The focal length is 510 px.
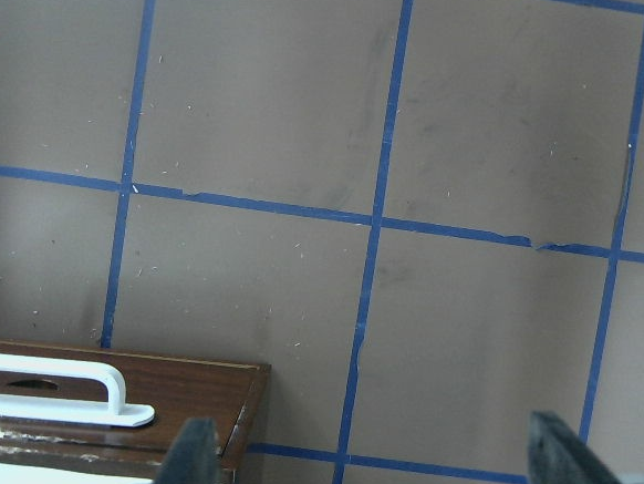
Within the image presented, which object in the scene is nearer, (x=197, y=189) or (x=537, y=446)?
(x=537, y=446)

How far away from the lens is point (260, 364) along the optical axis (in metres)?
0.506

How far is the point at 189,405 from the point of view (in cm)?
39.2

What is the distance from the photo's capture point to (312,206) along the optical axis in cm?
50.1

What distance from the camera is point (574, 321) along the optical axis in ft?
1.667

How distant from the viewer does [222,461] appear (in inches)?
12.09

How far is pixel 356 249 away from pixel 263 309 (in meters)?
0.109

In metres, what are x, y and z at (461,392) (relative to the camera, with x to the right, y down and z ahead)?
(0.140, 0.150, 0.511)

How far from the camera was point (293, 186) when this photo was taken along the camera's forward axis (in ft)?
1.639

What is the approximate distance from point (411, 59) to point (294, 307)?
26.5 centimetres

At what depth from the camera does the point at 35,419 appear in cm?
35.8

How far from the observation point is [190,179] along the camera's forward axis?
49.9 cm

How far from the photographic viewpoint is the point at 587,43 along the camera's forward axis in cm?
49.3

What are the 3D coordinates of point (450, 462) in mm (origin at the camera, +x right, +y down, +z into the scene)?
(130, 222, 515)

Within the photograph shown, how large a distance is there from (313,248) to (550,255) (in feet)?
0.767

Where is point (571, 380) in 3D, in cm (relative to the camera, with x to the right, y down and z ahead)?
(25.0, 13.9, 51.1)

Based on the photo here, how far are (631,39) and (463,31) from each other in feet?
0.542

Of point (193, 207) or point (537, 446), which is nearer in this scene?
point (537, 446)

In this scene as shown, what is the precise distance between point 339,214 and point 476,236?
0.448 feet

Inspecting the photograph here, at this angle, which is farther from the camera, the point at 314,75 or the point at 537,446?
the point at 314,75

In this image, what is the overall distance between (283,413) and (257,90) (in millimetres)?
317
